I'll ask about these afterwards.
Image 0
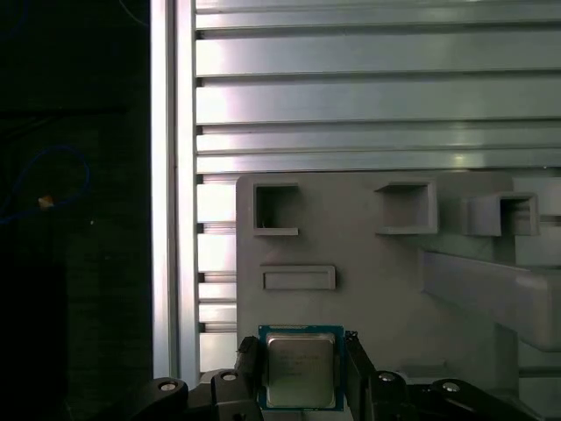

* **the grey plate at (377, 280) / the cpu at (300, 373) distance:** 14.4 centimetres.
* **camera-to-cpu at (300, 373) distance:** 14.3 centimetres.
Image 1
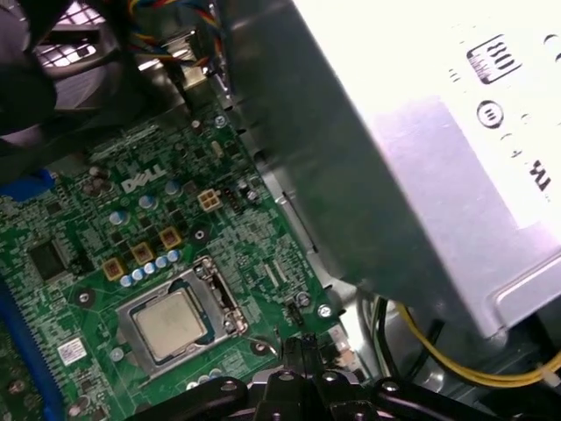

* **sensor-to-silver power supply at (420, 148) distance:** 7.4 centimetres.
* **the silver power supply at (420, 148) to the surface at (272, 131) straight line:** 10.0 centimetres.
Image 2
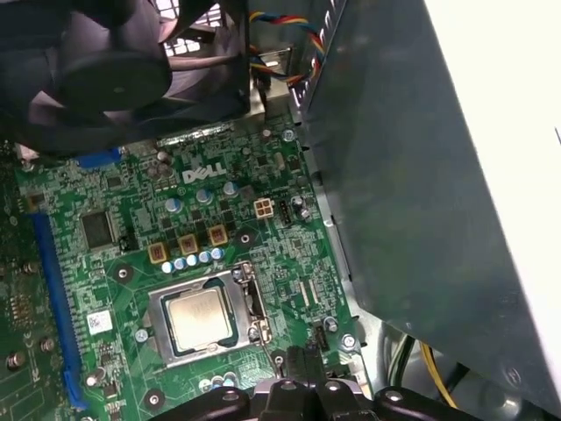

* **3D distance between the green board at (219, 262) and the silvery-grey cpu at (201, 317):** 3.3 centimetres.
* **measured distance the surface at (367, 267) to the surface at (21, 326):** 17.2 centimetres.
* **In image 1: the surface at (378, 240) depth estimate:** 10.3 centimetres.
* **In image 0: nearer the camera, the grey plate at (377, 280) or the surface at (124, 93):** The grey plate at (377, 280).
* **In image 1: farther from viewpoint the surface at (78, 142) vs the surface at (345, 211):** The surface at (78, 142).
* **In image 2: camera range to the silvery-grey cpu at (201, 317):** 20.0 centimetres.
